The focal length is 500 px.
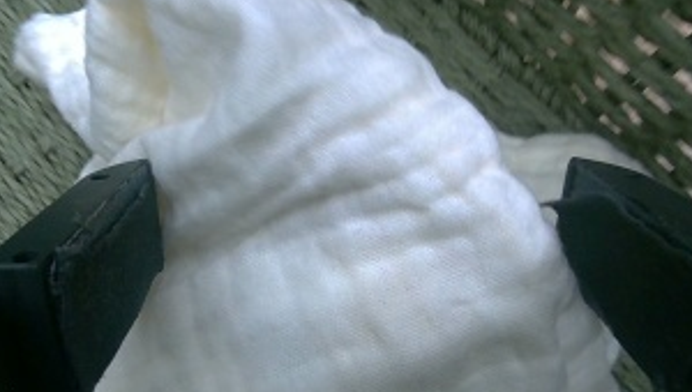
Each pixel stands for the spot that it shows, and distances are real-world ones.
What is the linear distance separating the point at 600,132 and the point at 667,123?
0.018m

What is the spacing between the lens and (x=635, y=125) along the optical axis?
0.126 meters

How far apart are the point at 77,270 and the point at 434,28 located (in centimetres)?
12.6

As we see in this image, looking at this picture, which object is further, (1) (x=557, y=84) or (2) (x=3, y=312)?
(1) (x=557, y=84)

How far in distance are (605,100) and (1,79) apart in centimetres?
17.6

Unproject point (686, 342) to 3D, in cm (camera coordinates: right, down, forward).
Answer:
(4.6, 2.0, 6.9)

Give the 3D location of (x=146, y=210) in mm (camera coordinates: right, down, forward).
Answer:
(-38, 3, 93)

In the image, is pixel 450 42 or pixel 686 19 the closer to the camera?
pixel 686 19

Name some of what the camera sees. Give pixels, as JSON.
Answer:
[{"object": "cloth", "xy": [342, 264]}]

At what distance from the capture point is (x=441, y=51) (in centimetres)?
15.5

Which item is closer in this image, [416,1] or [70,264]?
[70,264]

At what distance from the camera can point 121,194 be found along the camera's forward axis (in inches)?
3.33

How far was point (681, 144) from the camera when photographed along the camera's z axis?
11.8cm

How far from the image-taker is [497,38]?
15.0 cm

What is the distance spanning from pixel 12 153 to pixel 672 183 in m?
0.187

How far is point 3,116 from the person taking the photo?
150 millimetres

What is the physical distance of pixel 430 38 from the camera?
6.13 inches

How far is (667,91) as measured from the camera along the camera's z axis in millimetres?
109
